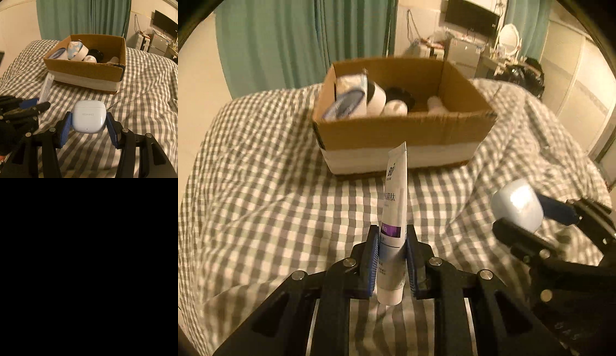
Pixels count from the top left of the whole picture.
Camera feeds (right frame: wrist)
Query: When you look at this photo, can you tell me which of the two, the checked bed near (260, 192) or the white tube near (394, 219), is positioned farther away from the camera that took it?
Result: For the checked bed near (260, 192) versus the white tube near (394, 219), the deeper object is the checked bed.
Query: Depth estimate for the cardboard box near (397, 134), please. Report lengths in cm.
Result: The z-distance from the camera to the cardboard box near (397, 134) is 17.0 cm.
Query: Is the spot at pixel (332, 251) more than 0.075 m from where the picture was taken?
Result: Yes.
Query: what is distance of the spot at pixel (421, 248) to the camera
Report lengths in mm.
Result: From where the picture was taken, the spot at pixel (421, 248) is about 95 mm away.
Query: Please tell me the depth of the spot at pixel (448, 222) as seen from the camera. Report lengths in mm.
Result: In camera coordinates, the spot at pixel (448, 222) has a depth of 214 mm.
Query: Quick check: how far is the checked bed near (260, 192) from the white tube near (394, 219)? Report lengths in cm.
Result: The vector from the checked bed near (260, 192) to the white tube near (394, 219) has a length of 19.0 cm.
